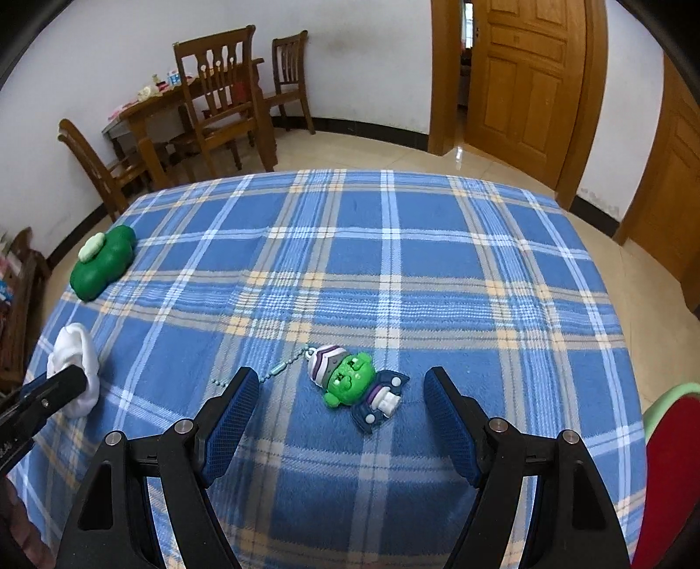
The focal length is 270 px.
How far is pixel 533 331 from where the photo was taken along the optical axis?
0.127 meters

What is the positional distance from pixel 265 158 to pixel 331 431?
5.321 feet

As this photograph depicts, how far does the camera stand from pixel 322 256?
178 millimetres

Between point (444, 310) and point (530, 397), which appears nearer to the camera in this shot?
point (530, 397)

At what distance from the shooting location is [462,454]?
0.068 metres

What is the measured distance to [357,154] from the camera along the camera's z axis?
61.03 inches

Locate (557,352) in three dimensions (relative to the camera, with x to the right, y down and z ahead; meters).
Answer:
(0.122, 0.031, 0.117)

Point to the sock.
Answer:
[74, 345]

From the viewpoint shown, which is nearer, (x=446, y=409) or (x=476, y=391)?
(x=446, y=409)

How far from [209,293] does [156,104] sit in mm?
1284

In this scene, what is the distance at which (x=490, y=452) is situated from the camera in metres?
0.063

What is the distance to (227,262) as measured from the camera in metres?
0.184

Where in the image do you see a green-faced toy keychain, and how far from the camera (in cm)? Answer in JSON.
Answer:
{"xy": [350, 378], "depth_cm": 10.7}

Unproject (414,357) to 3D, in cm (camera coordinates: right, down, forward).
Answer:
(3.5, 2.9, 12.8)

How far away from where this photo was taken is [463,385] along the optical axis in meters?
0.116

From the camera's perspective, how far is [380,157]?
150.6cm

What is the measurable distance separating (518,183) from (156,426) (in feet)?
5.944

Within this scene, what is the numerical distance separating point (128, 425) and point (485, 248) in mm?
262

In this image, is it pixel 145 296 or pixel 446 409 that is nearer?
pixel 446 409
